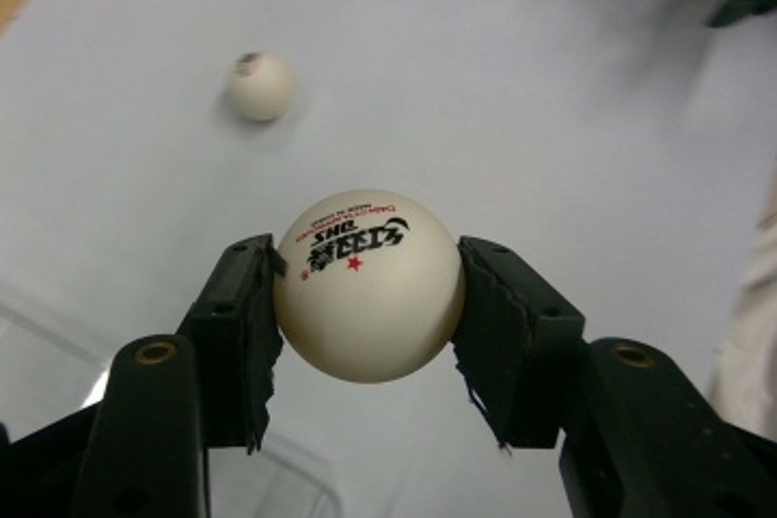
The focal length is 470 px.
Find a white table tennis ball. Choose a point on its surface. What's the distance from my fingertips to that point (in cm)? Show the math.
Where the fingertips would meet: at (361, 290), depth ≈ 11.4 cm
White table tennis ball: at (262, 83), depth ≈ 27.0 cm
Forward = object depth - fingertip depth = 27.0 - 11.4 = 15.6 cm
Right of the fingertips ≈ -4.4 cm
Down from the fingertips ≈ -10.9 cm
Total distance = √(forward² + right² + down²) = √(15.6² + (-4.4)² + (-10.9)²) = 19.5 cm
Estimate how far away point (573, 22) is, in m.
0.322
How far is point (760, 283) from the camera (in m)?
0.326
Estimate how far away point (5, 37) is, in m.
0.314
